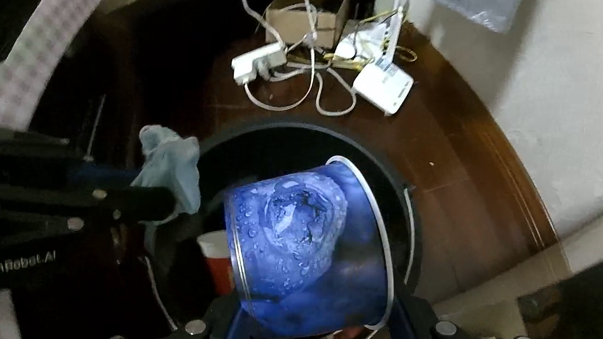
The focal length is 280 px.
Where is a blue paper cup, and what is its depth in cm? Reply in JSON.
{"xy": [309, 245], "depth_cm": 8.9}
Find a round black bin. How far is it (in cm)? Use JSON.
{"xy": [258, 150], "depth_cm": 29.8}
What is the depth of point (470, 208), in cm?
50.4
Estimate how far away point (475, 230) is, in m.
0.485
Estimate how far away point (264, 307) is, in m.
0.088
